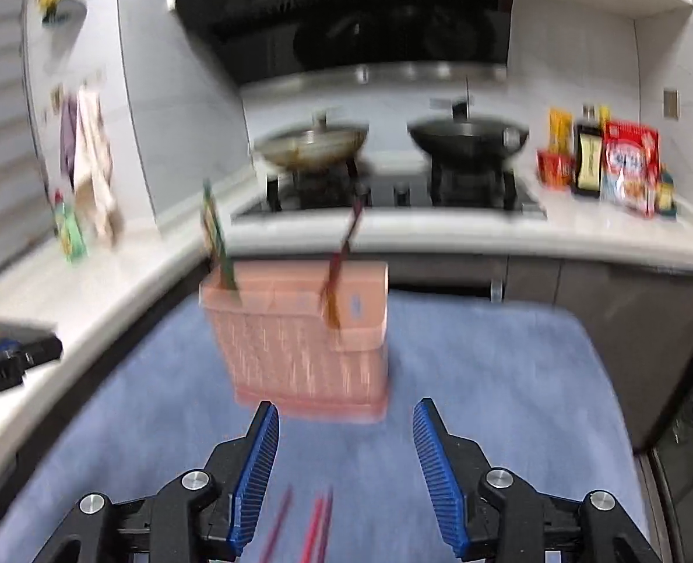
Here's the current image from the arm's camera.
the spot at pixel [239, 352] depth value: 36.7 centimetres
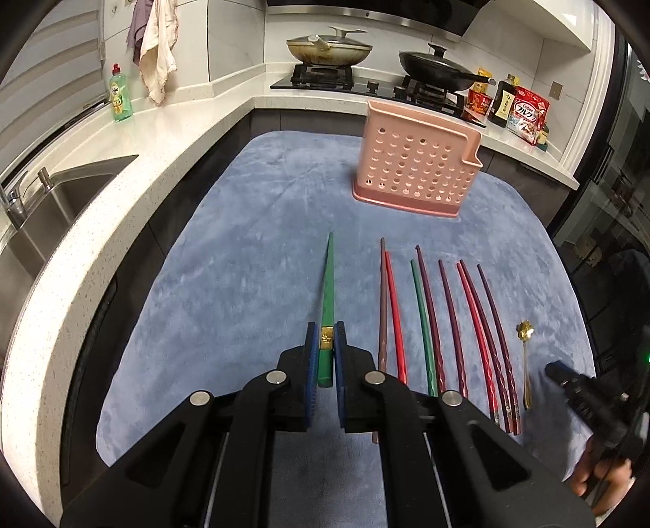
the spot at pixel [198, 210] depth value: 33.3 centimetres
